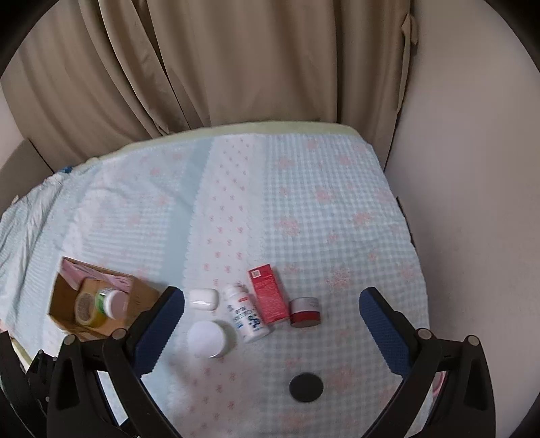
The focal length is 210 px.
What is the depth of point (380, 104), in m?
0.56
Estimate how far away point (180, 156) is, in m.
0.60
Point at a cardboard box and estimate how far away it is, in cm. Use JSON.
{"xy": [143, 295], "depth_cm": 31.8}
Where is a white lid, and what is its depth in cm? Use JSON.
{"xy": [207, 341], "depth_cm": 29.6}
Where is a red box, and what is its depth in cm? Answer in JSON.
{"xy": [272, 309], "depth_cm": 31.4}
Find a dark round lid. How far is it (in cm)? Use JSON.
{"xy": [306, 386], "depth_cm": 23.4}
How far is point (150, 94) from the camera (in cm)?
58.8
